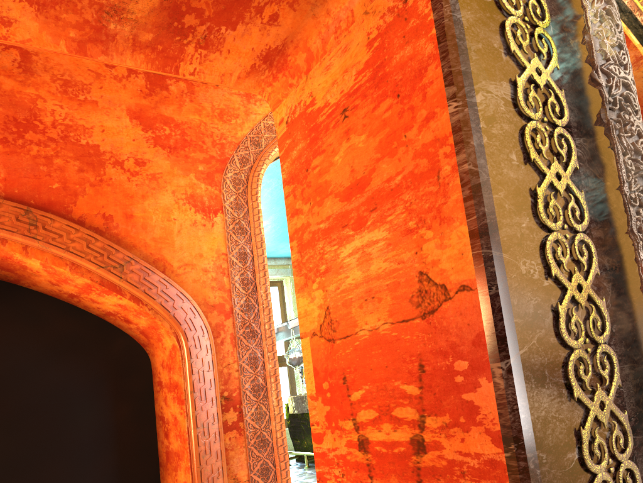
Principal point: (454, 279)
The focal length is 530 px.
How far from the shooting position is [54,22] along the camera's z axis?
1.69m

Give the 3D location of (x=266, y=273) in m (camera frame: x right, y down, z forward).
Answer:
(-1.46, -0.05, 4.23)

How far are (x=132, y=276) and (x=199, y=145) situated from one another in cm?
117

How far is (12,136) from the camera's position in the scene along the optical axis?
3420mm

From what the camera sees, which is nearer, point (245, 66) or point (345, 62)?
point (345, 62)

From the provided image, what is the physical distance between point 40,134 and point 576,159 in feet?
12.0

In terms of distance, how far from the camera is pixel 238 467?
153 inches

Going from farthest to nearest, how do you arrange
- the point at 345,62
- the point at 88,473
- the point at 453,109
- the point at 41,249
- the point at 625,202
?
the point at 88,473 > the point at 41,249 > the point at 345,62 > the point at 625,202 > the point at 453,109

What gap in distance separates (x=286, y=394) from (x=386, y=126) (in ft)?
38.1

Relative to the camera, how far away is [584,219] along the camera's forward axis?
1668mm

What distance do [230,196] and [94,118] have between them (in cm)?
102

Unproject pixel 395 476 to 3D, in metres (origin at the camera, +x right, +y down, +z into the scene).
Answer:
(-0.16, 0.62, 1.69)

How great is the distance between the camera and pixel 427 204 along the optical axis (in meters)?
1.54

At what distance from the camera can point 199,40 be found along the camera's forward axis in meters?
1.89

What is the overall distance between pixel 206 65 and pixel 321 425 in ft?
4.75

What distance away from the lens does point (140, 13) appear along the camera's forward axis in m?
1.71

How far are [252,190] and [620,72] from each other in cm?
333

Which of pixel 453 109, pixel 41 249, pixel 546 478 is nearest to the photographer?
pixel 546 478

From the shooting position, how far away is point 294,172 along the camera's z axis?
85.6 inches

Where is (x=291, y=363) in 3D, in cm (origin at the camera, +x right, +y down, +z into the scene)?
(-273, 144, 923)

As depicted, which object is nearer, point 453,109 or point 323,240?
point 453,109

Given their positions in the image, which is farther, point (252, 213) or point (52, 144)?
point (252, 213)

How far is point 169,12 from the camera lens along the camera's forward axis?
1.73 meters
